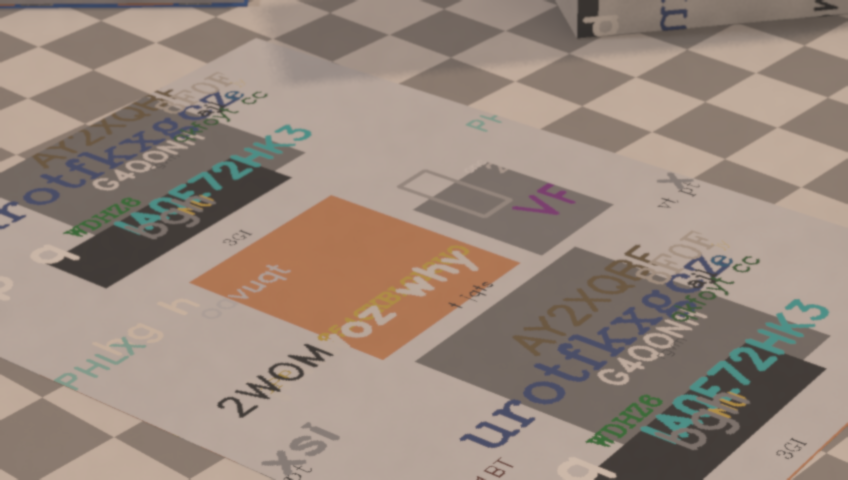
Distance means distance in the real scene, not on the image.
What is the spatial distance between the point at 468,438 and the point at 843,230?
0.539ft

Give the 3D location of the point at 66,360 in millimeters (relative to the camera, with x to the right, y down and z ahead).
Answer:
(-103, 35, 697)

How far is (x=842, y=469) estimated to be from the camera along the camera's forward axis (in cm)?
64.5

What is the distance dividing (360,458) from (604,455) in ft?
0.216

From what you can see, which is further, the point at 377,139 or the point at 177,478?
the point at 377,139

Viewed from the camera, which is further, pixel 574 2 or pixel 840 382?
pixel 574 2

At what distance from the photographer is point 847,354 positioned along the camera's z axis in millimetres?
694

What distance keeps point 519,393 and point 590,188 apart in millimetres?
124

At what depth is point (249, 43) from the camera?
2.900 ft

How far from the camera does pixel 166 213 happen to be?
773 millimetres

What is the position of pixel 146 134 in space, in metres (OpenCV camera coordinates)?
(-0.094, -0.036, 0.821)

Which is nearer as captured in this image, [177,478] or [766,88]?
[177,478]

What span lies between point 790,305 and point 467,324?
0.316 ft

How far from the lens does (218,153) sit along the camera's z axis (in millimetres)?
808

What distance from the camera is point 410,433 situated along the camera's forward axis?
66.2 cm

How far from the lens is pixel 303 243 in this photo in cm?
75.5

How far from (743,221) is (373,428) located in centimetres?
16.2

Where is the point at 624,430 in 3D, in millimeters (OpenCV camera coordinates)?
(55, 52, 662)

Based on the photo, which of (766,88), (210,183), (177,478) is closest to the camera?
(177,478)

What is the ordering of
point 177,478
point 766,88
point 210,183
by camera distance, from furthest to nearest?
1. point 766,88
2. point 210,183
3. point 177,478

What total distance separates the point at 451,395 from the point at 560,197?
12.1 centimetres

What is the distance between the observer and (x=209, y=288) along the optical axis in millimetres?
731

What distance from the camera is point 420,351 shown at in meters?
0.699
